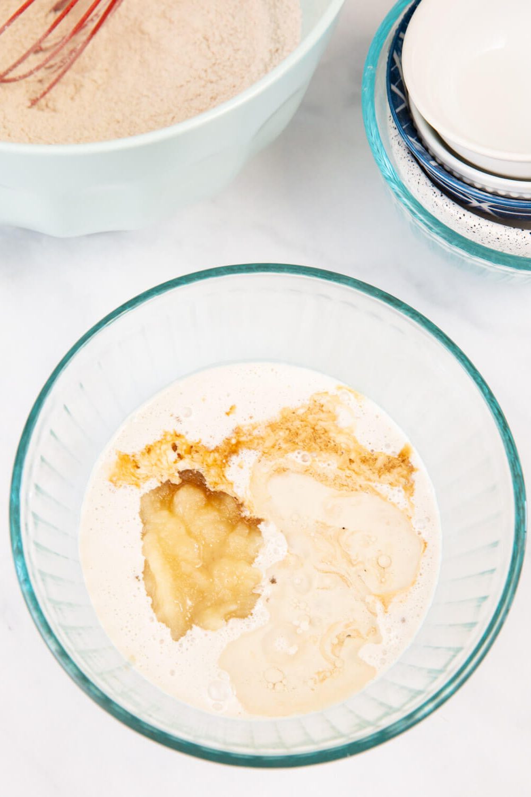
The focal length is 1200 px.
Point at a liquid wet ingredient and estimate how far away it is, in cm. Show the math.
Pixel: (259, 542)
Endpoints: (87, 497), (431, 583)
Size in the image = sqrt((431 - 87)^2 + (583 - 497)^2) = 355 px
Real size ≈ 15.4 cm
Depth = focal length * real size / size in the image = 1200 * 15.4 / 355 = 52.1 cm
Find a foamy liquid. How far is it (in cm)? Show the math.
Pixel: (211, 427)
Endpoints: (109, 634), (370, 401)
Size in the image = sqrt((370 - 109)^2 + (634 - 401)^2) = 350 px
Real size ≈ 15.3 cm
Depth = focal length * real size / size in the image = 1200 * 15.3 / 350 = 52.5 cm
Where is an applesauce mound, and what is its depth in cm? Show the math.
Pixel: (197, 554)
Endpoints: (181, 472), (213, 629)
Size in the image = sqrt((213 - 181)^2 + (629 - 472)^2) = 160 px
Real size ≈ 6.9 cm
Depth = focal length * real size / size in the image = 1200 * 6.9 / 160 = 51.8 cm
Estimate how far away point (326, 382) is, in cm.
54.7
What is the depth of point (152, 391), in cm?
54.6
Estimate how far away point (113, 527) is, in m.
0.53
